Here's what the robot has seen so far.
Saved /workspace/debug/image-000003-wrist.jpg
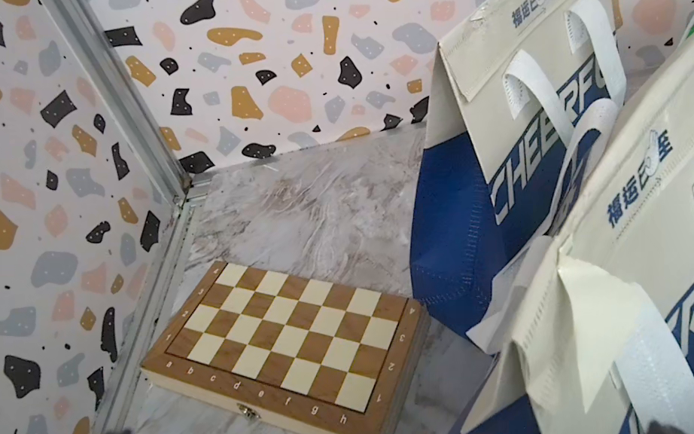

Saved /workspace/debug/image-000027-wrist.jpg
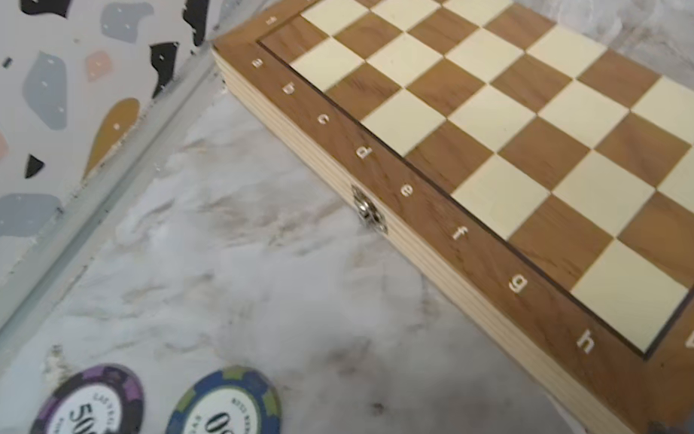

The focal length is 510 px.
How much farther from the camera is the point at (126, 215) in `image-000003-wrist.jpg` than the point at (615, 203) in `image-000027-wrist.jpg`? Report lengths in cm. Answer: 50.3cm
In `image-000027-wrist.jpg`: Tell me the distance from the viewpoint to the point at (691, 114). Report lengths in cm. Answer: 18.0cm
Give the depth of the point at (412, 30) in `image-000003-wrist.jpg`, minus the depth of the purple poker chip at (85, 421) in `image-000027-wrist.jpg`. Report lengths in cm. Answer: 43.5cm
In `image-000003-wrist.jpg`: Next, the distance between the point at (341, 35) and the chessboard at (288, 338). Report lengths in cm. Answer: 36.5cm
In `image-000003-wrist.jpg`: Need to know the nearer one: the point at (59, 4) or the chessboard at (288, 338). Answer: The chessboard at (288, 338)
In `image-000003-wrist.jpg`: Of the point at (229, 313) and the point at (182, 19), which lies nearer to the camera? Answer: The point at (229, 313)
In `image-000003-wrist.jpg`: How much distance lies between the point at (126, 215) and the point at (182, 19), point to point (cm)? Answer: 24.0cm
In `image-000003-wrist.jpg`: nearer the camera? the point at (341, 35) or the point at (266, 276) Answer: The point at (266, 276)
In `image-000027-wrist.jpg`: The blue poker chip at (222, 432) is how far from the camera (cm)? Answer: 18.5cm
